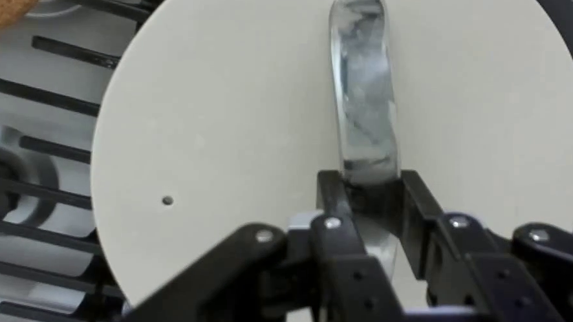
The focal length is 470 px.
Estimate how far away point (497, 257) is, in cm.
10.3
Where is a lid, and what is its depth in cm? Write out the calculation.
Pixel: (237, 97)
Opposite edges: (94, 136), (570, 55)
Apparent span = √((570 - 94)² + (136 - 55)²) = 483 px
Actual span ≈ 17.7 cm
Depth = focal length · actual span / apparent span = 470 · 17.7 / 483 = 17.2 cm
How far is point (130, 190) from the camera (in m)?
0.18
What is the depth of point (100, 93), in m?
0.35
